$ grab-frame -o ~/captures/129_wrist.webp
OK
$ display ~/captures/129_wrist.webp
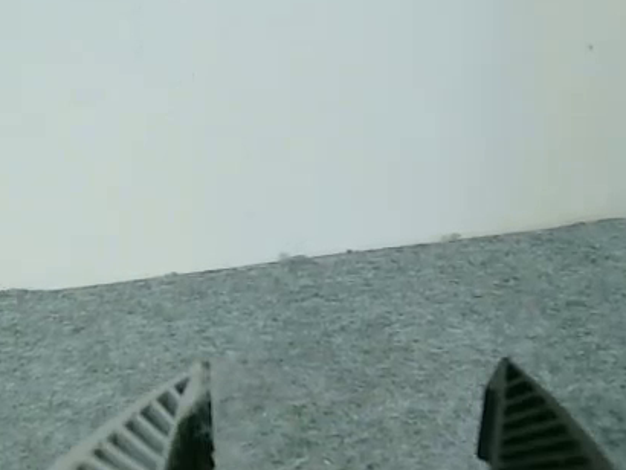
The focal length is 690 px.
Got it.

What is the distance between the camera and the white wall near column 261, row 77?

39.5 cm

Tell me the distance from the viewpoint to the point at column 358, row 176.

43.5 cm

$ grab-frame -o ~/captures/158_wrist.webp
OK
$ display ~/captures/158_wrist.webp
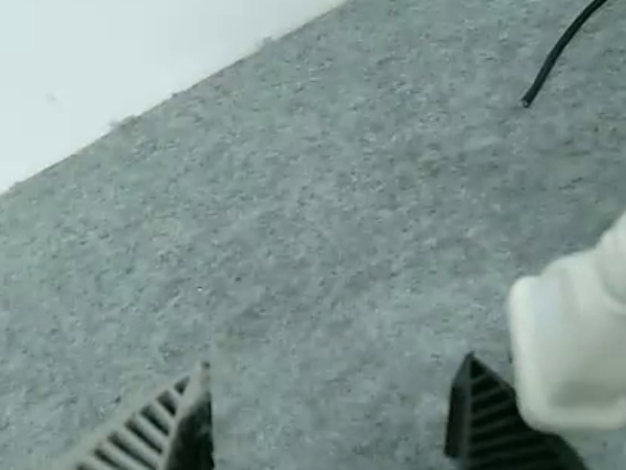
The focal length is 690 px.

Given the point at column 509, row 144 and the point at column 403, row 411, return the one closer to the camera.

the point at column 403, row 411

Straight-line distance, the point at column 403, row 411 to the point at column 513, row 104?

18.4 cm

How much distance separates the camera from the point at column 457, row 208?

32.0 cm

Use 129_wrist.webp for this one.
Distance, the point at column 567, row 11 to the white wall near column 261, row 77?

18.1 cm

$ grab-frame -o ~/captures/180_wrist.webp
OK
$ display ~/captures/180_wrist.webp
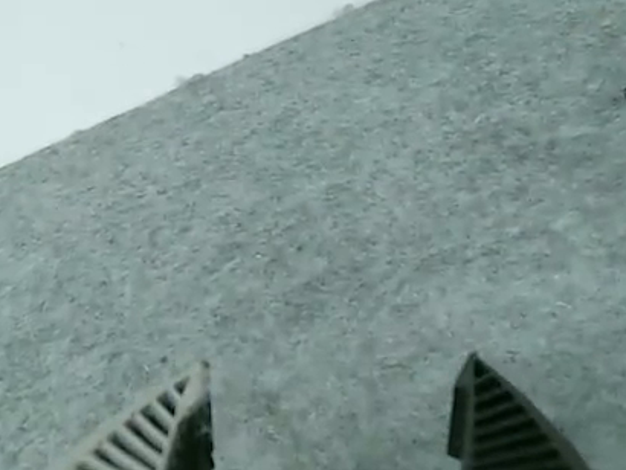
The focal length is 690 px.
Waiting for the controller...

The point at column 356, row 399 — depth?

24.7 cm

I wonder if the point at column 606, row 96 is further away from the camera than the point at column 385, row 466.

yep

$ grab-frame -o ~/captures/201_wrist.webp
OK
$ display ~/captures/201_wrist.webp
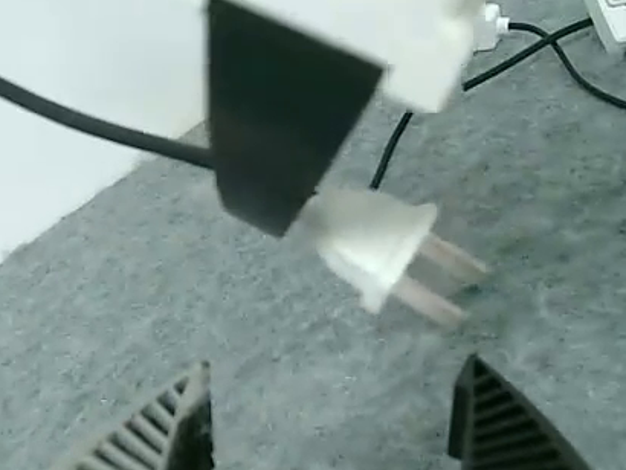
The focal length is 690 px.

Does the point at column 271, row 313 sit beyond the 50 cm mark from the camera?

nope

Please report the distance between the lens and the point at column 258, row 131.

10.4 cm

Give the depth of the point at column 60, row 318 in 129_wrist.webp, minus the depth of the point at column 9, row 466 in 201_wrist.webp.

8.1 cm

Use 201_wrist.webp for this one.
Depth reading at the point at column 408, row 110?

45.9 cm

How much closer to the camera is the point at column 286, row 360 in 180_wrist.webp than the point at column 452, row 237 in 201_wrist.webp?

10.4 cm

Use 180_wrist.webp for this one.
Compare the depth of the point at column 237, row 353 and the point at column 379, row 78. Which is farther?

the point at column 379, row 78

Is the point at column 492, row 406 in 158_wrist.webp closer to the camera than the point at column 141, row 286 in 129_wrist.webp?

yep

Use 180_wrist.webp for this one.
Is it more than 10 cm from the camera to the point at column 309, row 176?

yep

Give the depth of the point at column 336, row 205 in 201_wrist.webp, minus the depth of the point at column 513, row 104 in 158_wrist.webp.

-20.1 cm

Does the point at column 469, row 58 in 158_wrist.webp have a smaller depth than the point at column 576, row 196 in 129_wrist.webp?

yep

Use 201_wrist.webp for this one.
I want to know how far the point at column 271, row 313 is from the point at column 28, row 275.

18.4 cm

